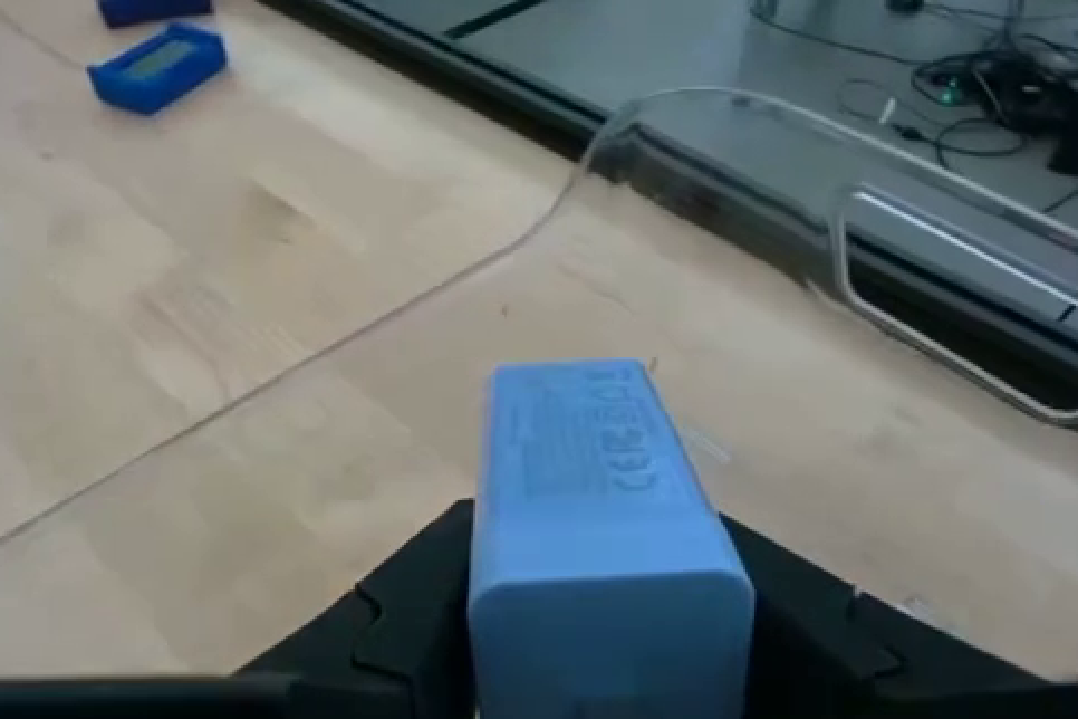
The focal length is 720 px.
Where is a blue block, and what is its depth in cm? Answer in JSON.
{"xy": [164, 68], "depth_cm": 35.5}
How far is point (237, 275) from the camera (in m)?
0.28
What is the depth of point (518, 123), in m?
0.35
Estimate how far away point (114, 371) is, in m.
0.25
